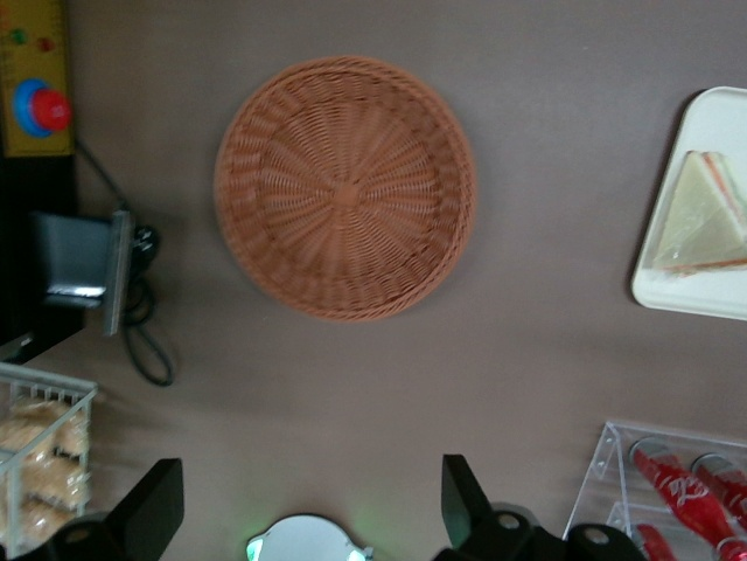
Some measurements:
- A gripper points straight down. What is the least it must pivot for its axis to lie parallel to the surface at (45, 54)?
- About 4 deg.
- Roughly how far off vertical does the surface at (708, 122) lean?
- About 89 deg.
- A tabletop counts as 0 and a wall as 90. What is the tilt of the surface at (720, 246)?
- About 9 deg.
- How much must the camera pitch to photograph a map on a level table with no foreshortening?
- About 16 deg.
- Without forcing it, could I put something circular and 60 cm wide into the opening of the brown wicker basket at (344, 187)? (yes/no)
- No.
